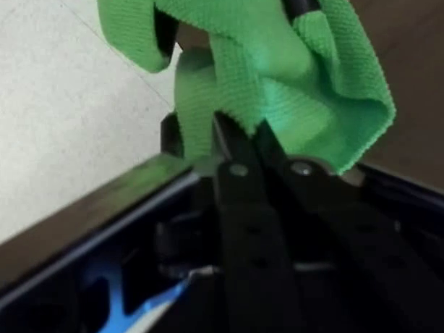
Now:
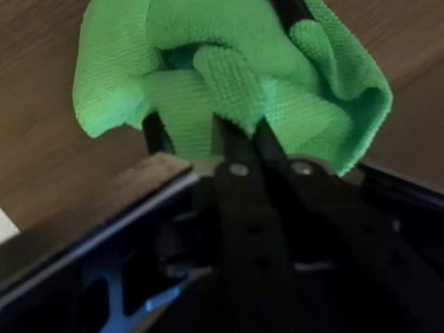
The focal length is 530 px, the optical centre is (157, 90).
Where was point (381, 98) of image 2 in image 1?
moved
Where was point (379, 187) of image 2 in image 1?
on the gripper
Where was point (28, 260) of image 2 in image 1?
on the gripper
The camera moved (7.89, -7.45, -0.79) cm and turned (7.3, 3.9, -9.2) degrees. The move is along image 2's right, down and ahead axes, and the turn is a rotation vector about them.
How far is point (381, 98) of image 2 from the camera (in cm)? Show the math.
In image 1: it moved, so can't triangulate
Depth ≈ 17.6 cm
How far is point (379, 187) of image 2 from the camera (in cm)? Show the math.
In image 1: it moves with the camera, so can't triangulate
Depth ≈ 12.5 cm
